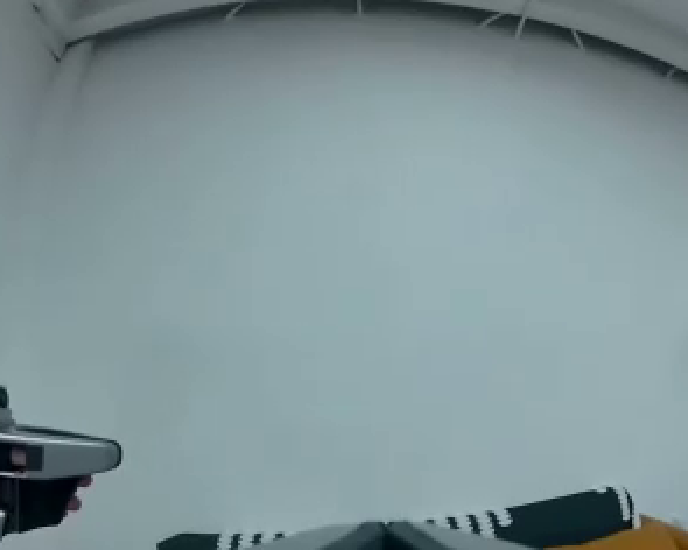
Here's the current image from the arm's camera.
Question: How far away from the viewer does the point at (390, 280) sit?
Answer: 111.9 centimetres.

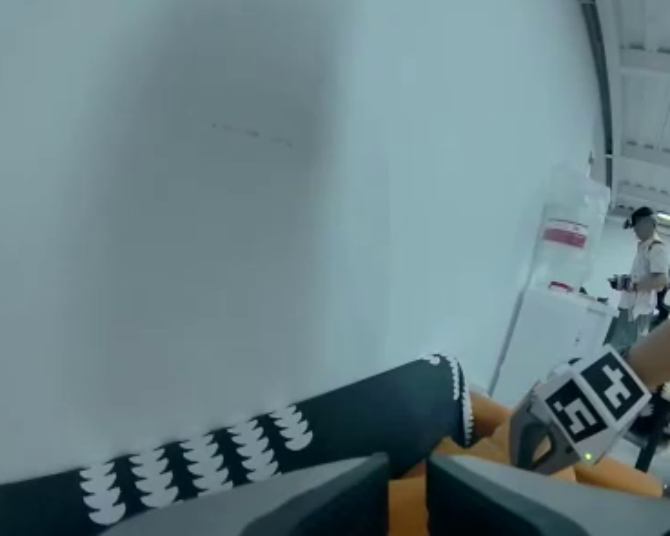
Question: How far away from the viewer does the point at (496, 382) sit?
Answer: 104.8 centimetres.

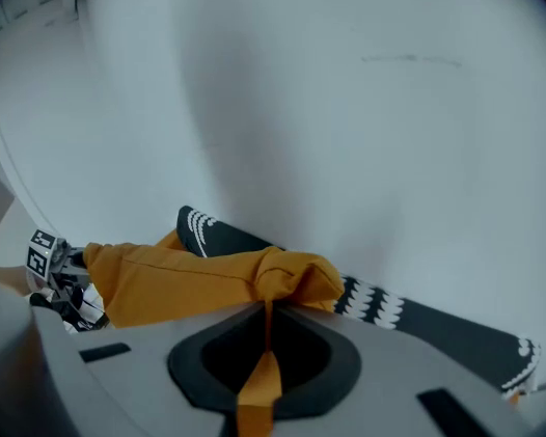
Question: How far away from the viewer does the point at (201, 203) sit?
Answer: 64.9 centimetres.

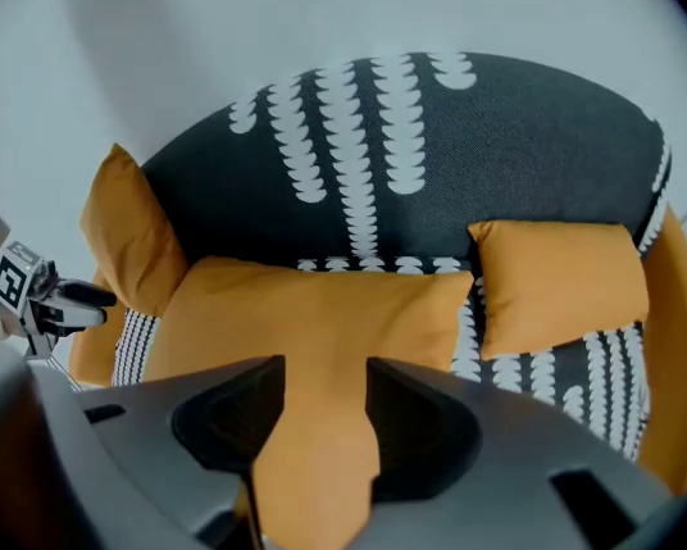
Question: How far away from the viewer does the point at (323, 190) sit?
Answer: 26.2 centimetres.

